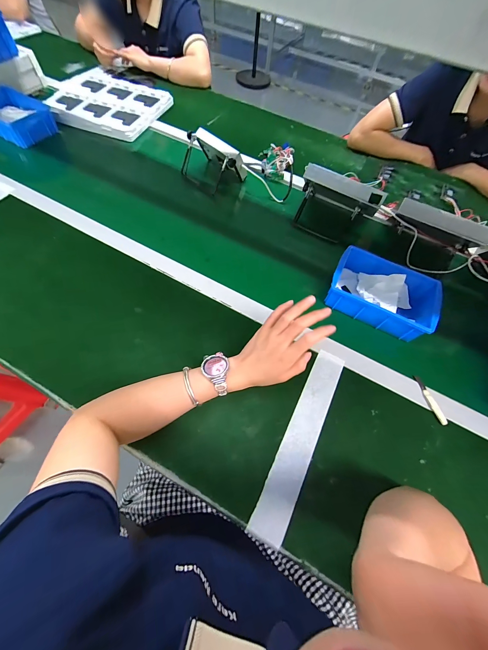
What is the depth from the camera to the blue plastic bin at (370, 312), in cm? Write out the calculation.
Opposite edges: (333, 275), (440, 318)
Physical size across the line of sight: about 23.5 cm
Size in pixels = sqrt((440 - 333)^2 + (318 - 275)^2) = 115 px
Focal length: about 250 px
Distance = focal length * physical size / size in pixels = 250 * 23.5 / 115 = 51.1 cm
